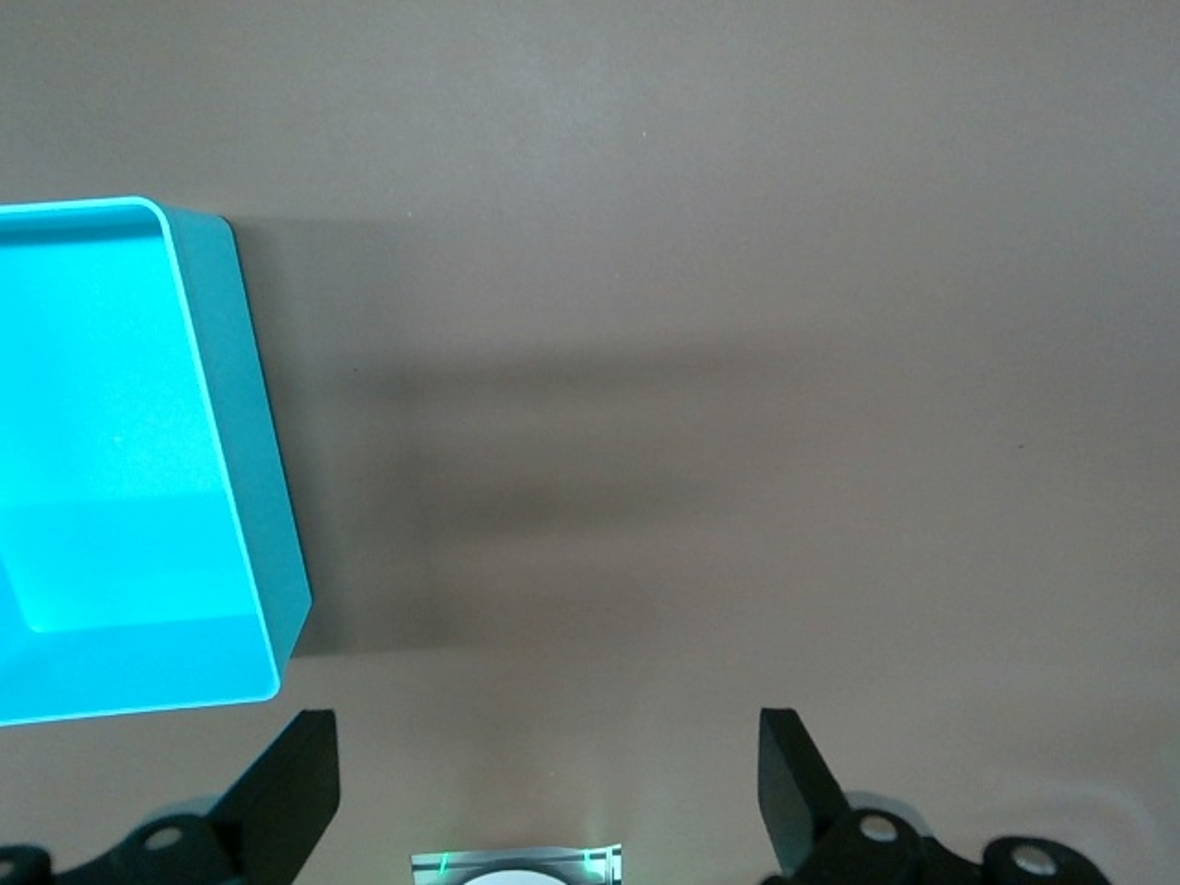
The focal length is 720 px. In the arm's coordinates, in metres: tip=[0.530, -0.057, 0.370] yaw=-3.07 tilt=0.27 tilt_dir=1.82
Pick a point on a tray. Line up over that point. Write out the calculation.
Tray: pixel (231, 424)
Spot straight below the gripper: (555, 358)
Error right in the picture ~ -0.201 m
Error up in the picture ~ -0.018 m
Picture right, in the arm's axes = (cos(yaw), sin(yaw)) = (cos(-3.07), sin(-3.07)) = (-0.997, -0.072)
Picture up, in the arm's axes = (-sin(yaw), cos(yaw)) = (0.072, -0.997)
Move = error right * picture right + error up * picture up = -0.201 * (-0.997, -0.072) + (-0.018) * (0.072, -0.997) = (0.199, 0.032) m
New position = tip + move = (0.530, -0.057) + (0.199, 0.032) = (0.729, -0.025) m
Length of the move = sqrt(0.199**2 + 0.032**2) = 0.202 m
Already lined up (within 0.02 m)? 0.202 >= 0.02, so no
